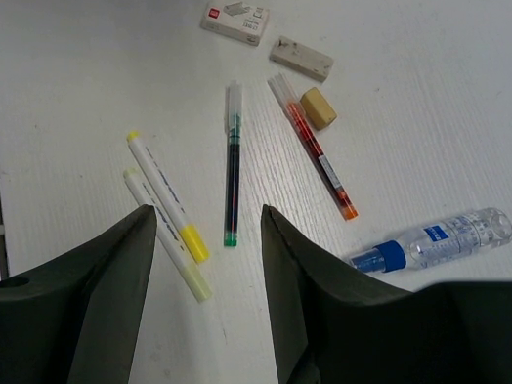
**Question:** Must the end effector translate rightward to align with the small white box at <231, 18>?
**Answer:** yes

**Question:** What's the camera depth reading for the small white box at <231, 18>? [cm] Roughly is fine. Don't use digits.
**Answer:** thirty-four centimetres

